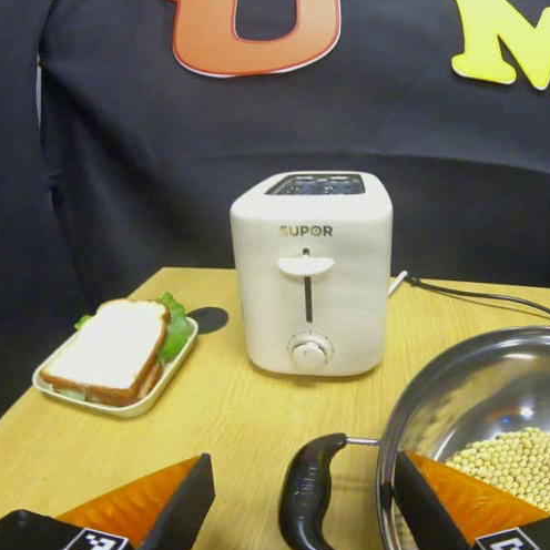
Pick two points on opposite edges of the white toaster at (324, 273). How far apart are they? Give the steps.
Physical span ≈ 10.2 cm
Endpoints: (237, 273), (389, 273)
Span in pixels = 389 - 237 = 152 px
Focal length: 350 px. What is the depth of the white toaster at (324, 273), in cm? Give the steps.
Depth = focal length × physical span / span in pixels = 350 × 10.2 / 152 = 23.5 cm
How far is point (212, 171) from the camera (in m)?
0.471
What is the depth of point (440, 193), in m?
0.488
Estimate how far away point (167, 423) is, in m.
0.231
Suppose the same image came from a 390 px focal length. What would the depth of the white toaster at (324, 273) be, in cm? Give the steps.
Depth = focal length × physical span / span in pixels = 390 × 10.2 / 152 = 26.2 cm
